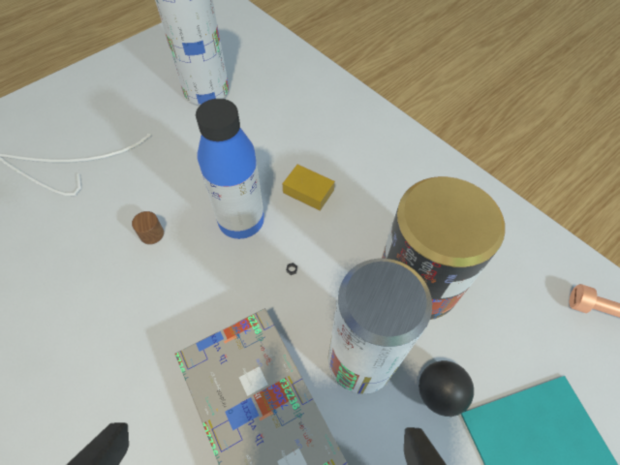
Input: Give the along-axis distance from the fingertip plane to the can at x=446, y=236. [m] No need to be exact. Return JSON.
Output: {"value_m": 0.19}
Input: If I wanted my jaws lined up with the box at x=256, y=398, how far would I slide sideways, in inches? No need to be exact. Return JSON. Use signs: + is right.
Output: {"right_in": -1}
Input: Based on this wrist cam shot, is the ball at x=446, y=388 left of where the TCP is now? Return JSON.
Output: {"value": false}
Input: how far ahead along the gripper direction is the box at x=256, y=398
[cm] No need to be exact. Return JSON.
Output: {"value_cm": 19}
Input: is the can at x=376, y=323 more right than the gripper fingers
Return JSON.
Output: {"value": true}
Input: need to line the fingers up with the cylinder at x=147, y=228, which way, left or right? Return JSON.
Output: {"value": "left"}
